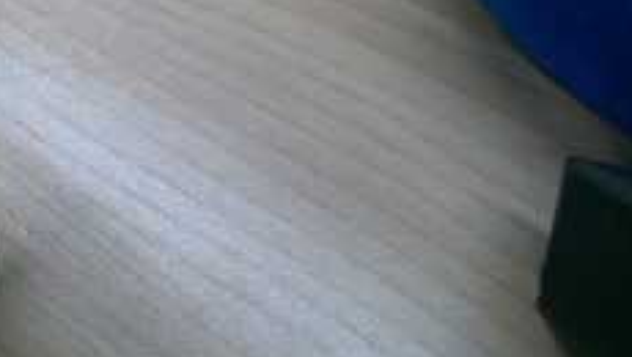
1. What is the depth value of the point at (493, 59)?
12.4 centimeters
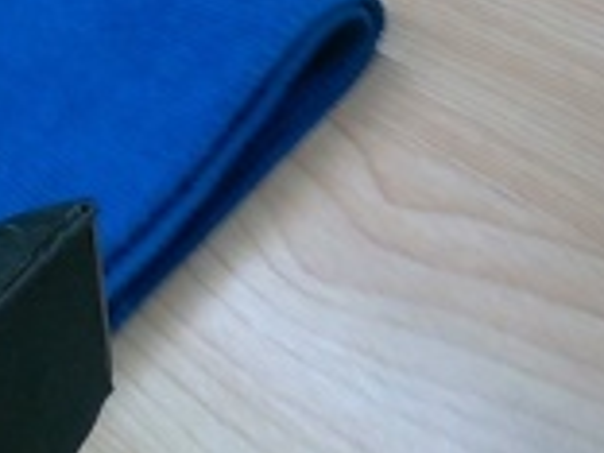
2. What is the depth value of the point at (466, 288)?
17.3 centimeters
